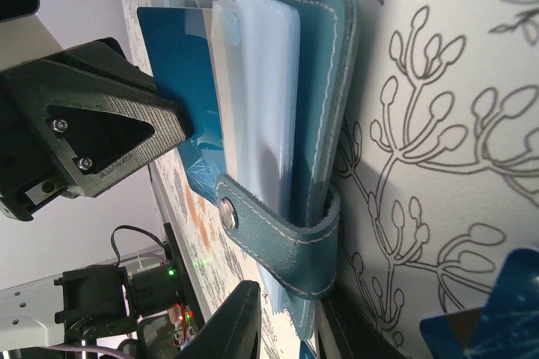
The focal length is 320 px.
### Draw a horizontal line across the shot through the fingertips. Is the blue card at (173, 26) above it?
yes

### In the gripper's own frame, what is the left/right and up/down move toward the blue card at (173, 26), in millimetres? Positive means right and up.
[-43, 73]

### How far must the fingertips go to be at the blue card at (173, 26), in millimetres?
100

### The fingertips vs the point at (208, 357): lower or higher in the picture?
higher

